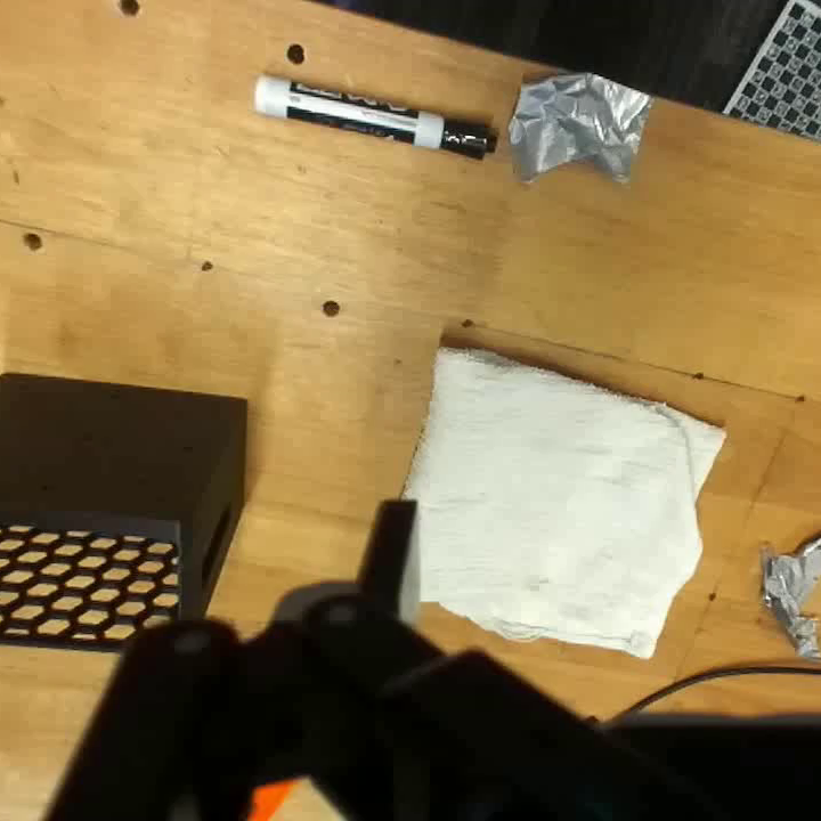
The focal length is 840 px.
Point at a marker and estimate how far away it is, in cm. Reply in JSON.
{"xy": [371, 118], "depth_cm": 41.4}
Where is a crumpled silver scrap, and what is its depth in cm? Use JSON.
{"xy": [579, 123], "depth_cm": 43.1}
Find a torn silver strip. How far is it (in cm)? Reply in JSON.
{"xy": [791, 577], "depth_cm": 56.3}
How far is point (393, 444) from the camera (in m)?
0.51
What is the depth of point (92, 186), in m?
0.43
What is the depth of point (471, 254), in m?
0.46
